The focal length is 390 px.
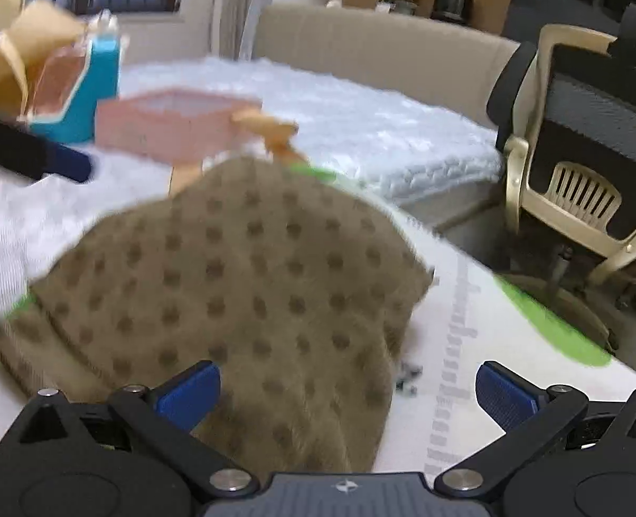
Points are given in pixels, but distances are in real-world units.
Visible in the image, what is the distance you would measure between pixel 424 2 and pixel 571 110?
113.6 cm

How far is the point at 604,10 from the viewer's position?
1.950 ft

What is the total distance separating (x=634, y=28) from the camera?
0.504 meters

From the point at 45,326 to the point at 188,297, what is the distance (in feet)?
0.289

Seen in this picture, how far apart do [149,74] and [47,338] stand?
1248 millimetres

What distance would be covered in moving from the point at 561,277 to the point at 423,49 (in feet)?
3.102

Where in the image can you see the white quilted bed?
(368, 125)

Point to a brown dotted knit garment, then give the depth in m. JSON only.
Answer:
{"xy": [246, 284], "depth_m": 0.202}

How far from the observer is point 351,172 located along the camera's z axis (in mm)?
550

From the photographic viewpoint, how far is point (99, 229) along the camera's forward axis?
22.5cm

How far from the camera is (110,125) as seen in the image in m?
0.499

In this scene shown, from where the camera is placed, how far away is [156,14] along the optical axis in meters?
2.055

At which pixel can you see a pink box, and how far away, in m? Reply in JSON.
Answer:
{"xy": [172, 125], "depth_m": 0.464}

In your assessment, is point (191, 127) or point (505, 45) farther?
point (505, 45)

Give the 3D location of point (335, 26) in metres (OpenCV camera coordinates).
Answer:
(0.058, -1.015, 1.507)

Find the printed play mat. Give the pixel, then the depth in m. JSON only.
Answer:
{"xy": [452, 337], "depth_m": 0.250}

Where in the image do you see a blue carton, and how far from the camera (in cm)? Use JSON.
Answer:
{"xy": [99, 88], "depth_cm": 50.3}

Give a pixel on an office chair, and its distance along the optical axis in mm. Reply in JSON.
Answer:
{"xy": [606, 167], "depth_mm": 753}

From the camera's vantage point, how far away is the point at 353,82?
58.93 inches

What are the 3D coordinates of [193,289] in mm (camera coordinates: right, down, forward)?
(-65, 16, 198)

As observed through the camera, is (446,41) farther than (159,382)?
Yes

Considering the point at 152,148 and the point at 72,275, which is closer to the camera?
the point at 72,275

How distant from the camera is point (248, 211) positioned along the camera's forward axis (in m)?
0.232
